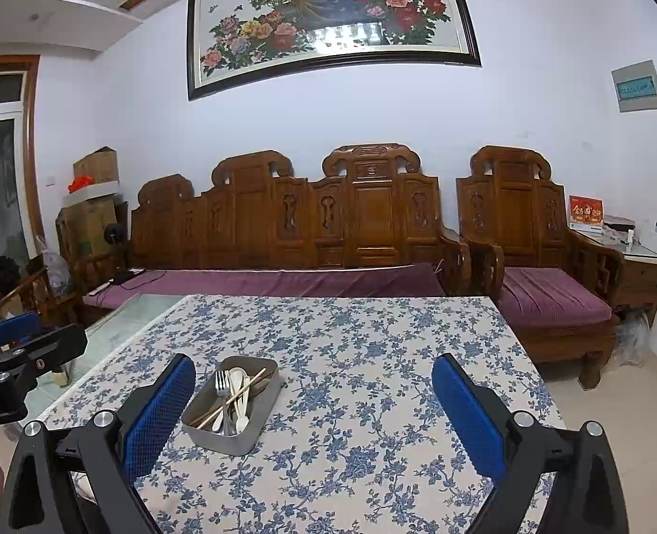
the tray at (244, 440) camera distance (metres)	0.380
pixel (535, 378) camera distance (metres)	0.467
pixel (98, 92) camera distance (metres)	1.645
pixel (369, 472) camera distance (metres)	0.347
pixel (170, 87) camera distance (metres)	1.552
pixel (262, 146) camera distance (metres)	1.590
